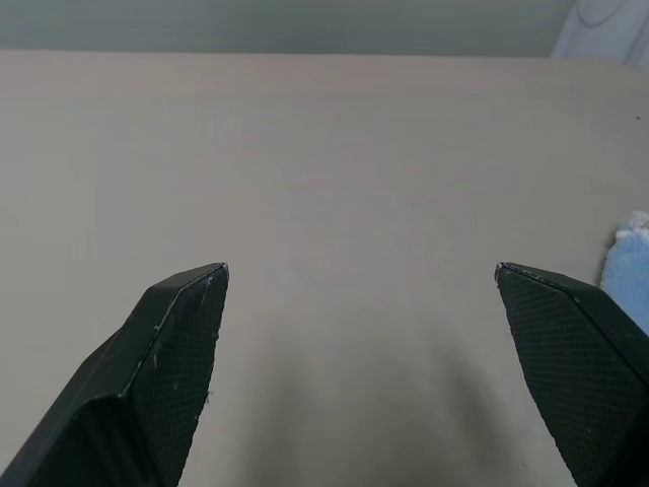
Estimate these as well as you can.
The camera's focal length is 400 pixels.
point (105,351) camera depth (centimetres)	6
line length point (520,347) to point (105,351) (centimetres)	9
spatial distance point (600,367) to point (430,387) (centimetres)	10
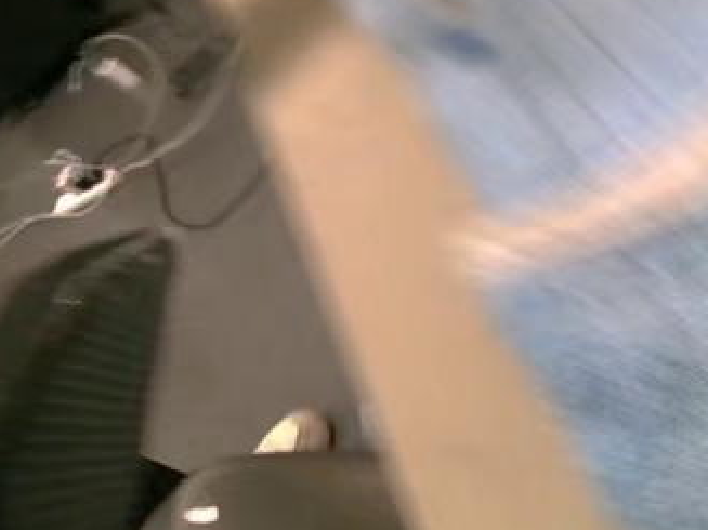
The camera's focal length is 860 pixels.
point (440,9) camera depth (centimetres)	25
line length point (503,414) to point (440,9) (centimetres)	13
spatial distance point (564,239) to point (89,347) (centimetres)	13
